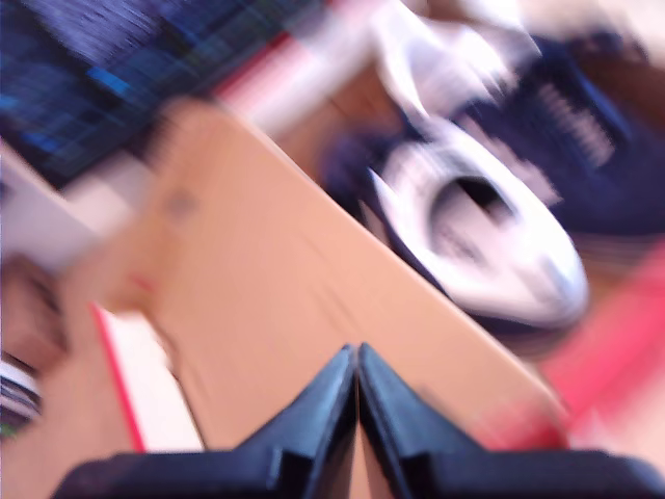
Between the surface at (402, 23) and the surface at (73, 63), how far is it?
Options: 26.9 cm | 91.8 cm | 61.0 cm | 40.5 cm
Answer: 26.9 cm
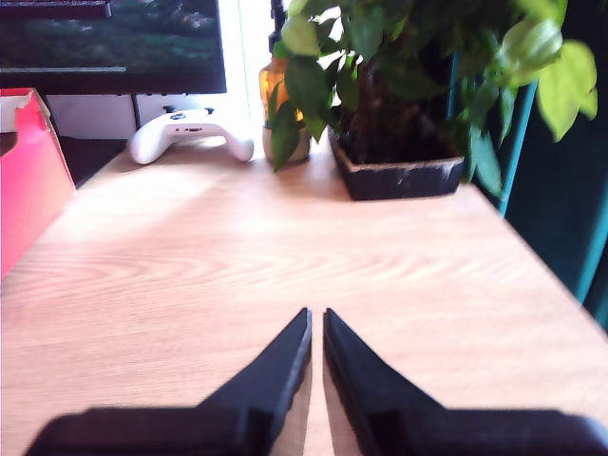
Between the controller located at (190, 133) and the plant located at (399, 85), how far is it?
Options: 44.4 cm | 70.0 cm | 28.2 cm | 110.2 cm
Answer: 28.2 cm
